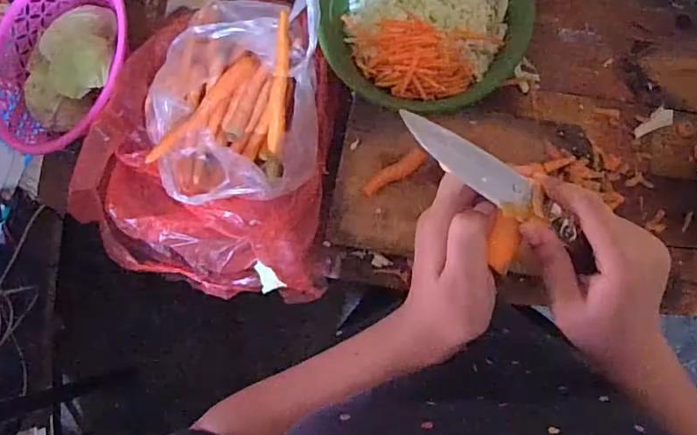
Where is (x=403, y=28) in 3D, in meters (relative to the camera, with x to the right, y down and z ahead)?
(0.057, -0.205, 0.568)

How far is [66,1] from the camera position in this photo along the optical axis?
0.690 metres

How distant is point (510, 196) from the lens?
0.301 m

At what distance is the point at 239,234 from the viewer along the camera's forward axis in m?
0.593

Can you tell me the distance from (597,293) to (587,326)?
0.078 feet

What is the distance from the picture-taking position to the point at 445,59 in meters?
0.571

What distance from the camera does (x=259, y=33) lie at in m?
0.621

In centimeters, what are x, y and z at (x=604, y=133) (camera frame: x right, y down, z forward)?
(29.8, -9.4, 58.1)

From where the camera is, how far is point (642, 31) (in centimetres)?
58.2

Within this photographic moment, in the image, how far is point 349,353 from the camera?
35.7cm

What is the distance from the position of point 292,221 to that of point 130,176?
0.227 m

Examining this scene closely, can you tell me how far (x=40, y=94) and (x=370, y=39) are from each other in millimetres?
457

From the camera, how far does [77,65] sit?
1.975ft

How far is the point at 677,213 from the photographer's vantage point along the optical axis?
0.562 m

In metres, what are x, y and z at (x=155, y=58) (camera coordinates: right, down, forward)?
(-0.257, -0.190, 0.651)
